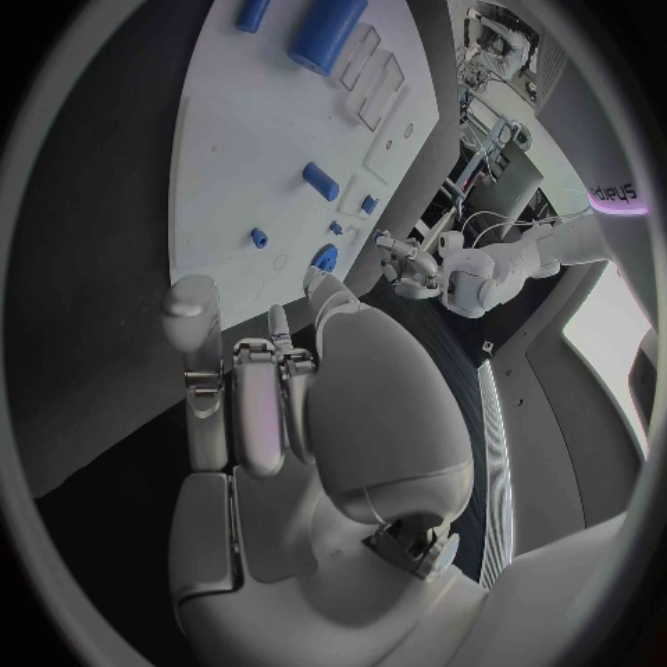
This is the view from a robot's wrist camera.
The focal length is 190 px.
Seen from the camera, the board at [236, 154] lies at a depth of 100 mm.
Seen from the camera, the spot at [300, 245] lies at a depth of 251 mm.
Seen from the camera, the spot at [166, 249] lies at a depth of 118 mm.
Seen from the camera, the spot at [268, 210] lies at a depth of 157 mm.
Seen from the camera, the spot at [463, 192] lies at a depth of 1078 mm.
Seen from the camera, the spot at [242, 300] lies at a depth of 234 mm.
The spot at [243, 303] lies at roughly 240 mm from the camera.
